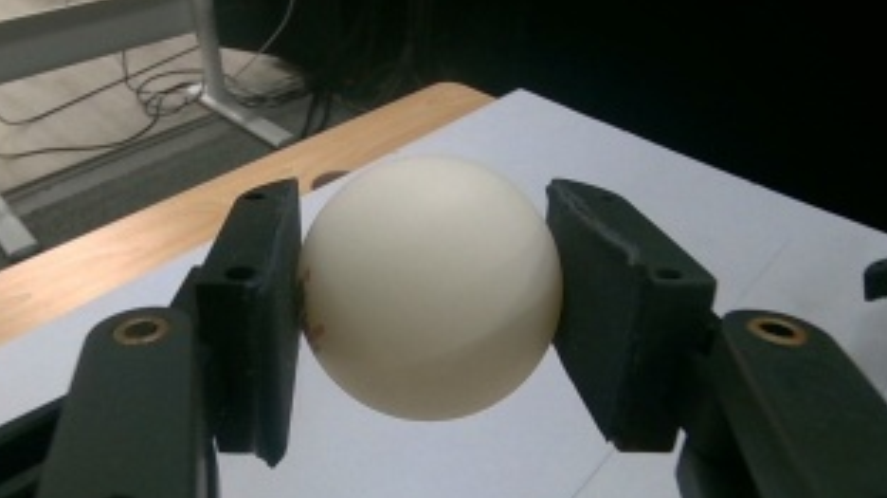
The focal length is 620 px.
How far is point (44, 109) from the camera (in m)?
2.11
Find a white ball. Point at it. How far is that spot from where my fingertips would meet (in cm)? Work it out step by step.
Where the fingertips would meet: pixel (410, 257), depth ~ 10.8 cm
White ball: pixel (430, 283), depth ~ 9.7 cm
Ahead = object depth - fingertip depth = 9.7 - 10.8 = -1.1 cm
Right of the fingertips ~ 0.3 cm
Down from the fingertips ~ 0.4 cm
Straight-line distance = sqrt(ahead**2 + right**2 + down**2) = sqrt((-1.1)**2 + 0.3**2 + 0.4**2) = 1.2 cm
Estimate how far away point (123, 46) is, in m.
1.80
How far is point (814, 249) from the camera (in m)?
0.47
